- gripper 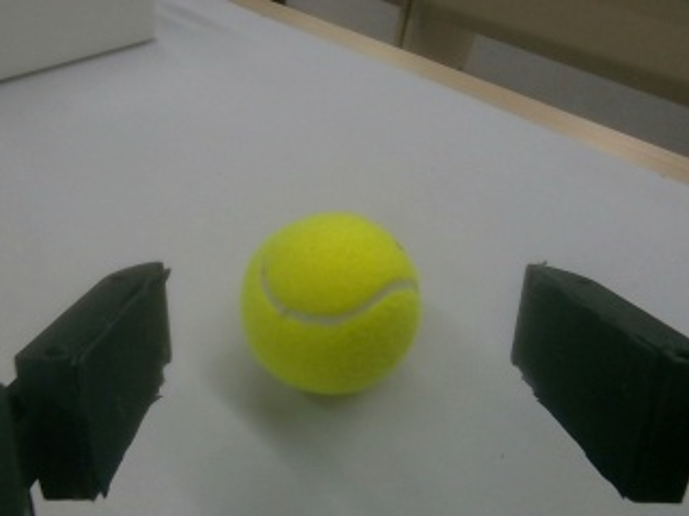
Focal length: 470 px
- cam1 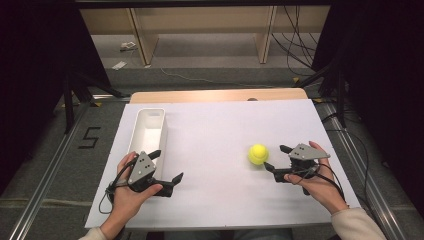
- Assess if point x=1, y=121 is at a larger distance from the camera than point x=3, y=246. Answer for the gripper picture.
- Yes
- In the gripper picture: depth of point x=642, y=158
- ~39.3 cm
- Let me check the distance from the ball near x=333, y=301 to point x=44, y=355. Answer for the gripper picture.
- ~9.5 cm
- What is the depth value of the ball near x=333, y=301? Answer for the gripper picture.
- ~14.7 cm
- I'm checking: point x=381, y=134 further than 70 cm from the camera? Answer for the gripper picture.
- No
